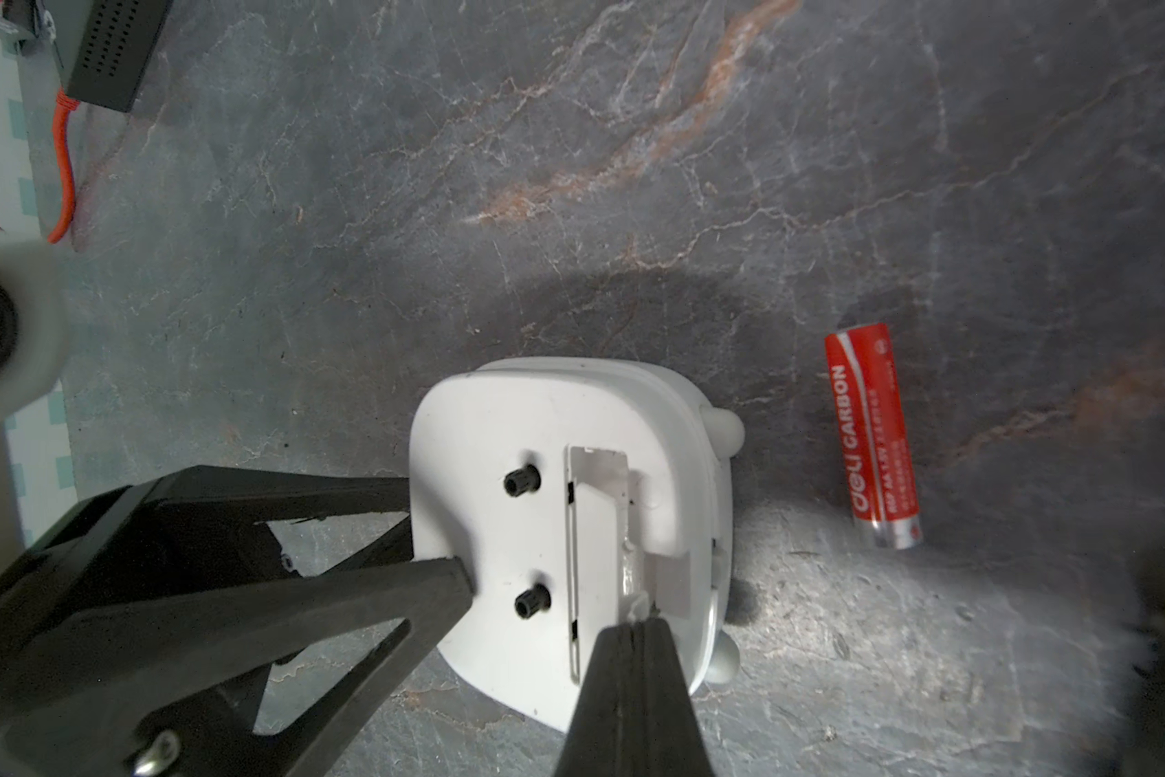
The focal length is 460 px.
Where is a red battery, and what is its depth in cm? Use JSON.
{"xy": [863, 376], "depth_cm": 10.3}
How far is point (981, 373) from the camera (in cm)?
10.3
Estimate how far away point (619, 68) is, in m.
0.134
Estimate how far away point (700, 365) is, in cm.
13.3
